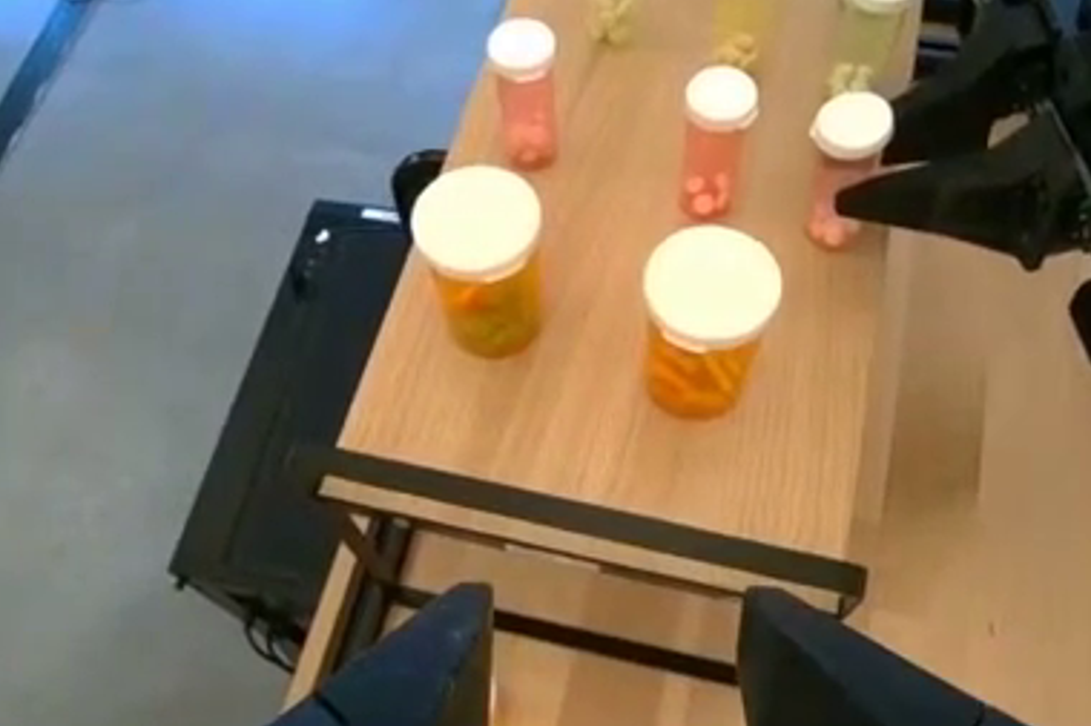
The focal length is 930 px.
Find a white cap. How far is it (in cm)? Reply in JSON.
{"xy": [710, 274], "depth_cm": 32.3}
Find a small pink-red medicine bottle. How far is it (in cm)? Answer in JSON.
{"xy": [851, 130], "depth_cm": 35.1}
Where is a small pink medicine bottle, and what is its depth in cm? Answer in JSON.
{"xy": [518, 47], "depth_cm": 38.0}
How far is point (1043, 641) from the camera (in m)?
0.462
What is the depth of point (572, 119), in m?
0.439
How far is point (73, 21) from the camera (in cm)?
189.4
